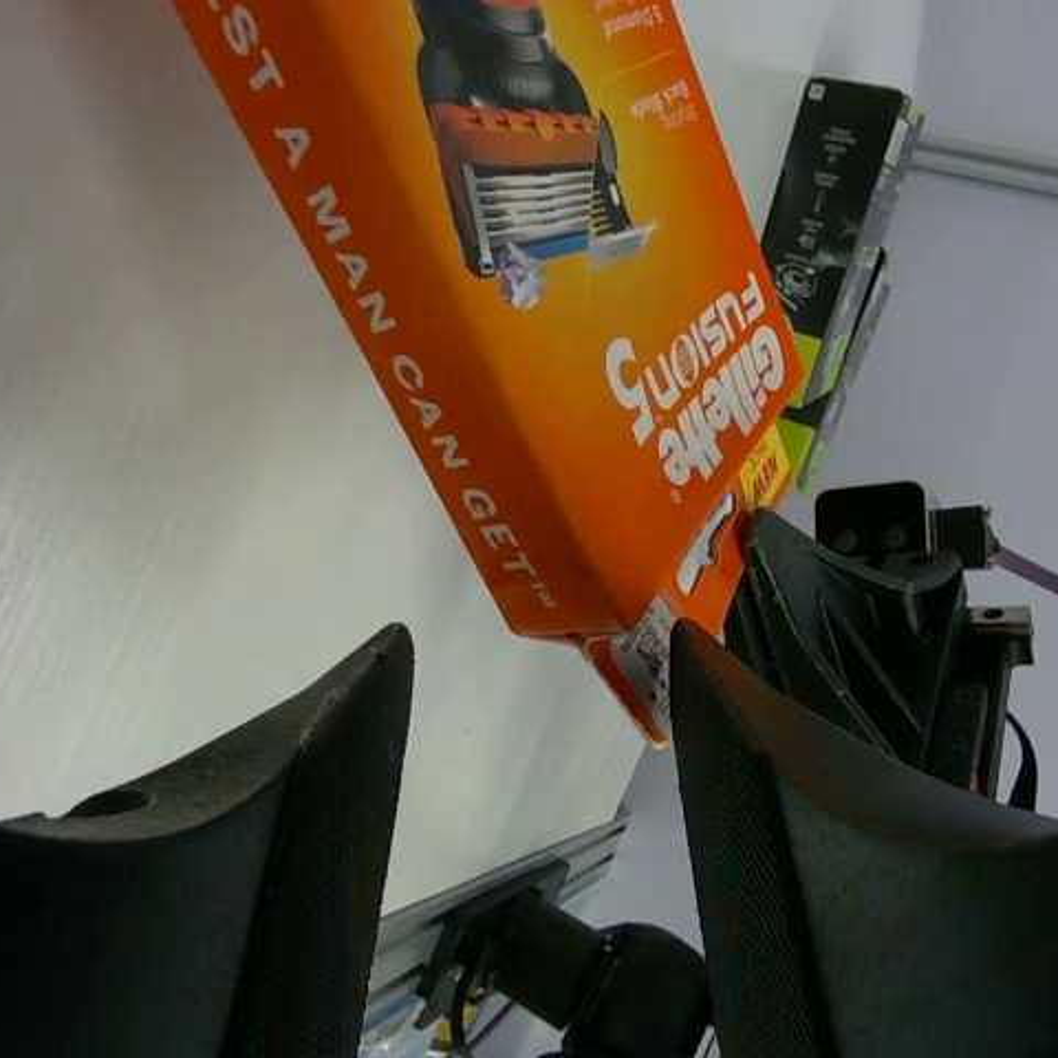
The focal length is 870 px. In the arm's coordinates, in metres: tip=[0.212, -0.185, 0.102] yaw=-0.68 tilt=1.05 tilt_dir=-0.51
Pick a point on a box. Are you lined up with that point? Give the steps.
Box: at (501, 177)
Going straight down, the gripper lands at: (531, 640)
Gap right in the image ≈ 0.017 m (measured in the arm's xy plane; from this camera angle, the point appears left of the landing spot)
Gap up in the image ≈ 0.071 m
Image right, in the arm's axes = (cos(yaw), sin(yaw)) = (cos(-0.68), sin(-0.68)) = (0.778, -0.629)
Image up, in the arm's axes = (-sin(yaw), cos(yaw)) = (0.629, 0.778)
Move = gap right · image right + gap up · image up = 0.017 · (0.778, -0.629) + 0.071 · (0.629, 0.778) = (0.058, 0.045) m
Goal = tip + move = (0.212, -0.185) + (0.058, 0.045) = (0.270, -0.140) m
Length of the move = √(0.058² + 0.045²) = 0.073 m
Lined up (within 0.02 m)? 0.073 ≥ 0.02, so no
